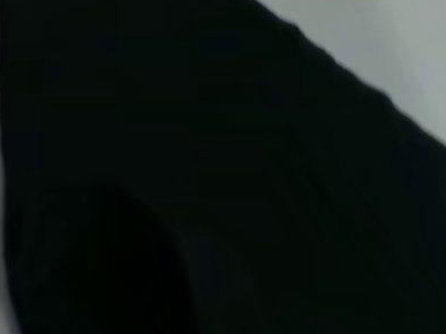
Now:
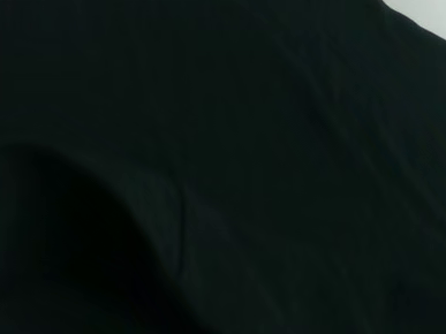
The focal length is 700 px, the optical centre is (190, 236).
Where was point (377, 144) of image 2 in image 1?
[378, 226]
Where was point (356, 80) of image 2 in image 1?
[364, 165]
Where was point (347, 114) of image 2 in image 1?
[354, 196]
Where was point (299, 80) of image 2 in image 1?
[314, 159]
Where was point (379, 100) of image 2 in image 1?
[382, 186]
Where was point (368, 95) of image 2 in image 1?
[373, 180]
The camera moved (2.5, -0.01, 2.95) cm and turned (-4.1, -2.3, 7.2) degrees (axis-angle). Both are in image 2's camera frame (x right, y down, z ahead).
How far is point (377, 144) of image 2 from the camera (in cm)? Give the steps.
In image 1: (378, 226)
Lens distortion: small
With the camera's turn undone = (378, 226) rotated by (4.1, 2.3, -7.2) degrees = (403, 150)
Parallax in x = 403 - 377 = 26 px
Pixels from centre = 403 - 190 = 213 px
Depth = (focal length * move right - pixels from centre * move ahead) / parallax = (700 * 2.5 - 213 * 2.95) / 26 = (1750 - 628.35) / 26 = 1121.65 / 26 = 43.1 cm
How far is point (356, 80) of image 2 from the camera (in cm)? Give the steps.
In image 1: (364, 165)
Lens distortion: small
With the camera's turn undone = (364, 165) rotated by (4.1, 2.3, -7.2) degrees = (382, 89)
Parallax in x = 382 - 356 = 26 px
Pixels from centre = 382 - 190 = 192 px
Depth = (focal length * move right - pixels from centre * move ahead) / parallax = (700 * 2.5 - 192 * 2.95) / 26 = (1750 - 566.4) / 26 = 1183.6 / 26 = 45.5 cm
